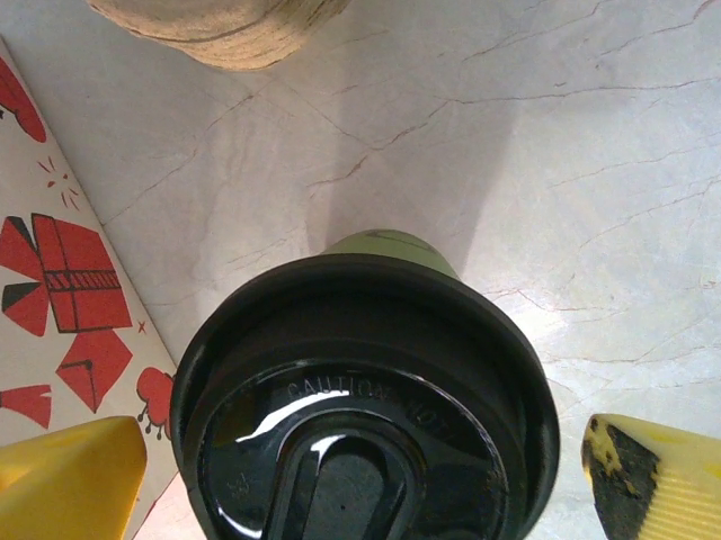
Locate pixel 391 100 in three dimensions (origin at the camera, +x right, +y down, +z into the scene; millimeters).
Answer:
(15, -70, 181)

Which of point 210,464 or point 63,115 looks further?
point 63,115

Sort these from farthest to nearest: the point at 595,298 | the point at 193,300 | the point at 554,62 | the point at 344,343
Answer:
the point at 193,300 → the point at 595,298 → the point at 554,62 → the point at 344,343

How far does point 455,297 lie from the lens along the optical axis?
8.9 centimetres

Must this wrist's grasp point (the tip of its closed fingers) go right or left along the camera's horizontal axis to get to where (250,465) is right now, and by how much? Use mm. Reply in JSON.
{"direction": "left", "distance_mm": 22}

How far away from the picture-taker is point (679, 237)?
18.2 cm

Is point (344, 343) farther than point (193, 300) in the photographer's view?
No

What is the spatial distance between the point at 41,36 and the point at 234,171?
10.1cm

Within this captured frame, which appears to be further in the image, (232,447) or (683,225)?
(683,225)

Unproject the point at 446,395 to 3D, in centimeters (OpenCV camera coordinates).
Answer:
(1.6, 2.2, 7.7)

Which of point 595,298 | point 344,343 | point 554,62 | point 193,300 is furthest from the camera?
point 193,300

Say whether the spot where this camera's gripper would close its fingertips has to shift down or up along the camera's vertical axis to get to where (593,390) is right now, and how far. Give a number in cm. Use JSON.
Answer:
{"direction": "down", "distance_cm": 2.1}

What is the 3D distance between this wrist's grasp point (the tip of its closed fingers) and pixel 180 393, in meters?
0.042

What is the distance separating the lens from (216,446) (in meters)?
0.087

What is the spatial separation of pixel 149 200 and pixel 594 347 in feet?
0.707

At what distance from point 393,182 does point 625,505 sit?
0.141 m

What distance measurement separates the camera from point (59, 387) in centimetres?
15.3

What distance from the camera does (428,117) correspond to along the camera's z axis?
0.594 ft

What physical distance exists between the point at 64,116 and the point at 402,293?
0.195 meters

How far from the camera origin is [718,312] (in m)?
0.188

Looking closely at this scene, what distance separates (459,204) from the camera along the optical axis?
0.620 ft

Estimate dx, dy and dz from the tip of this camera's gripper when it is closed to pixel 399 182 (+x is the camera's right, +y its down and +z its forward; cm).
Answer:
(1.7, -7.3, 9.7)

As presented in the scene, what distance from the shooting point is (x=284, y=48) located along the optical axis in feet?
0.429

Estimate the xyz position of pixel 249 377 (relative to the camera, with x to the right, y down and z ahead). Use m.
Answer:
(-0.019, 0.019, 0.080)

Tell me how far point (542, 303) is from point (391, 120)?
0.340 ft

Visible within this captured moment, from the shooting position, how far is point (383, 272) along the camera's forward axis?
90 mm

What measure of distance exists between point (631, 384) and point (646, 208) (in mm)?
81
